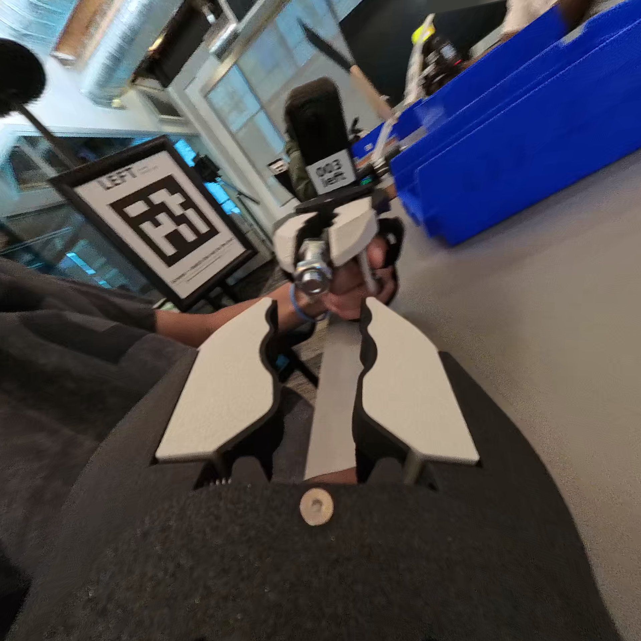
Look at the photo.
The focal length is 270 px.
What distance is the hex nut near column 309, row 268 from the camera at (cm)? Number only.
13
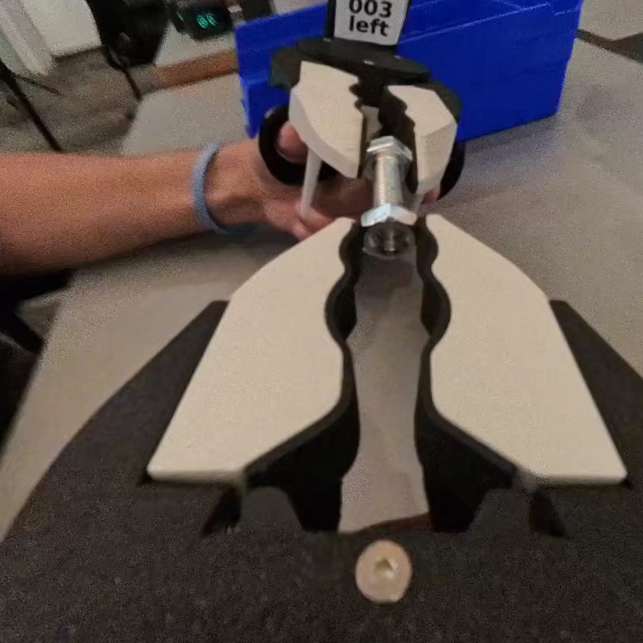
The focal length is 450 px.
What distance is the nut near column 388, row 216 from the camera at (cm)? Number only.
13
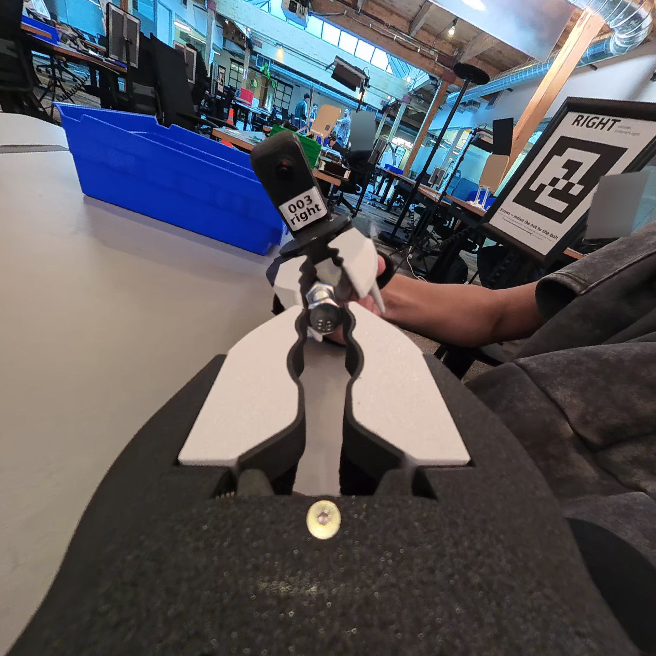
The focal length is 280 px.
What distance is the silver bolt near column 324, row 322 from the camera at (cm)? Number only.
13
